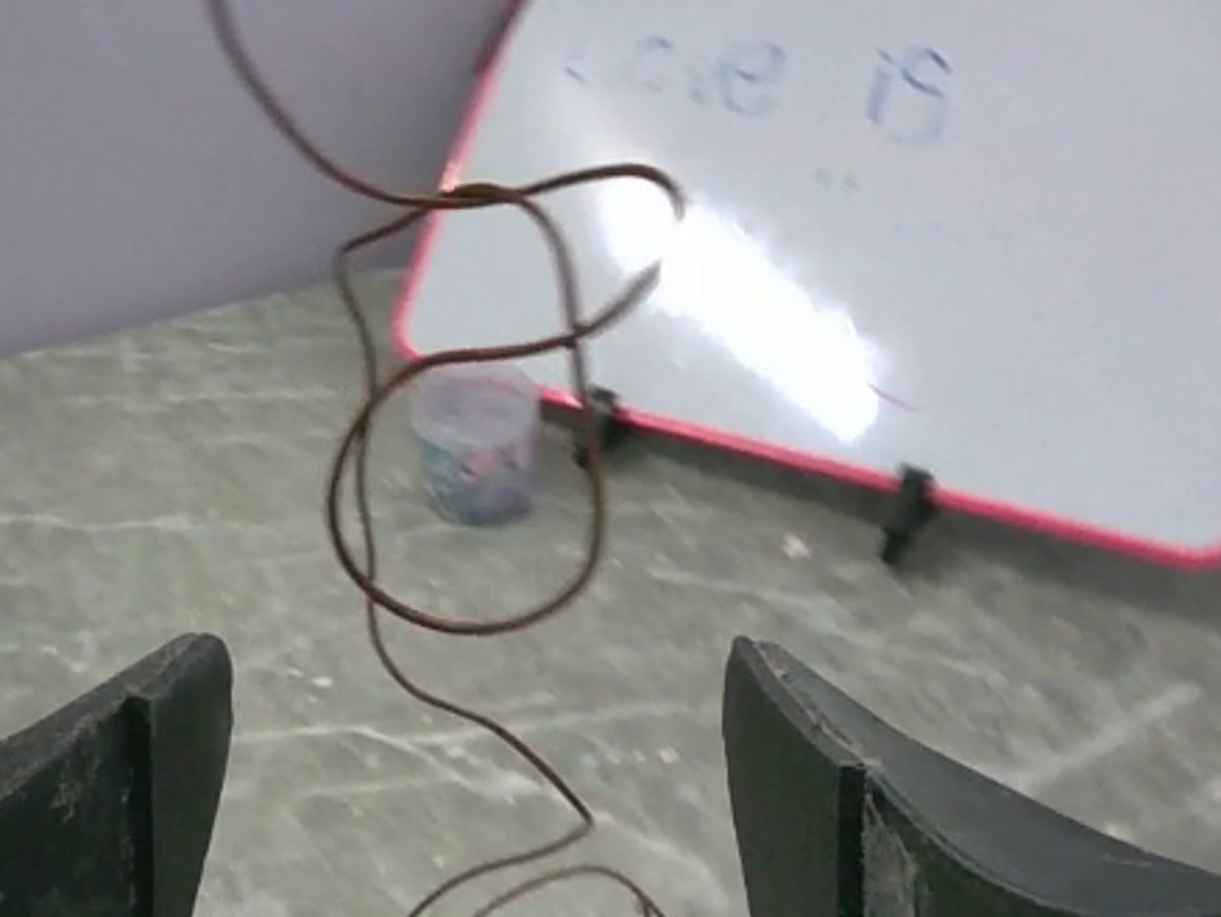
how wide the small cup @ (478, 399) is? Report lengths in cm. No need to be exact. Reply in plain English.
I'd estimate 5 cm.
Looking at this picture, how long is the small cup @ (478, 399)? Report lengths in cm. No need to be exact. Reply in plain English.
My estimate is 7 cm.
